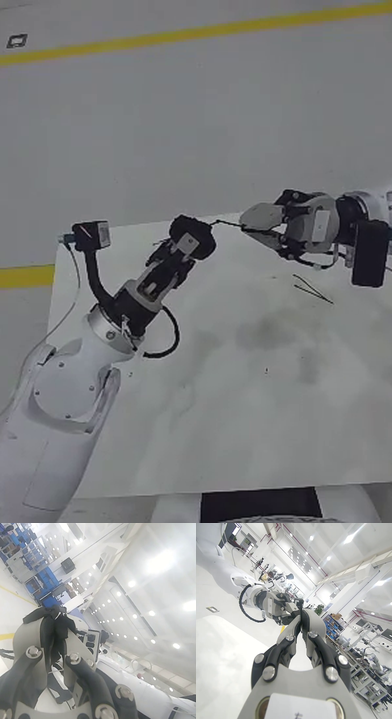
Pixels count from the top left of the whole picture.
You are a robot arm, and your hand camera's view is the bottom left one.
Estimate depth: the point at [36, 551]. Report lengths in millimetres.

5875 millimetres

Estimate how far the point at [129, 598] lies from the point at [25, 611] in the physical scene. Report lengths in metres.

8.639 metres

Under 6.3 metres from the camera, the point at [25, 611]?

Yes

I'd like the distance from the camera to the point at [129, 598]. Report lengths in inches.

440.4 inches

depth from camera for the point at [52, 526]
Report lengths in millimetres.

7681 millimetres

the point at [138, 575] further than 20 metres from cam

No

